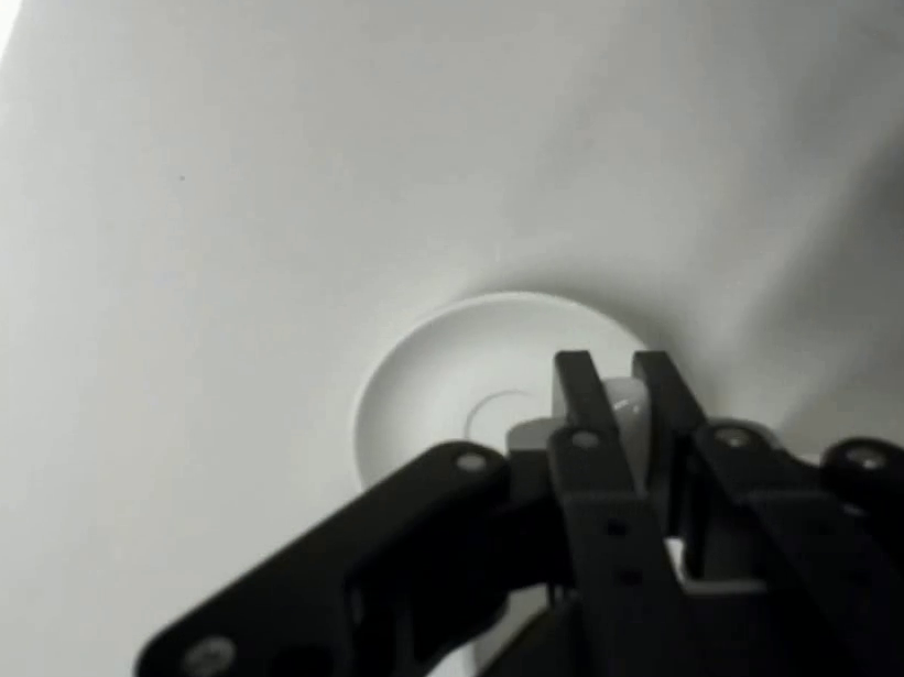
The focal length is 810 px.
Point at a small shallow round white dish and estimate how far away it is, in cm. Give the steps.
Pixel: (459, 383)
Endpoints: (354, 451), (591, 308)
Size in the image = √((591 − 354)² + (451 − 308)²) = 277 px
Real size ≈ 10.5 cm
Distance = focal length × real size ÷ size in the image = 810 × 10.5 ÷ 277 = 30.7 cm
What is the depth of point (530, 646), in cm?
8.8
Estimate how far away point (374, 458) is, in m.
0.310
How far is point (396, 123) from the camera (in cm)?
27.0
